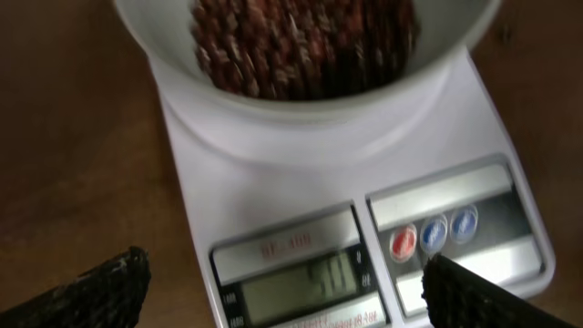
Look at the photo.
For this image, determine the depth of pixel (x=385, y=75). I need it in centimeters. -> approx. 11.8cm
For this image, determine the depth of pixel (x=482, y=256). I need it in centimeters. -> approx. 13.1cm
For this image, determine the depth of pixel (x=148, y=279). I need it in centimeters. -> approx. 9.6cm
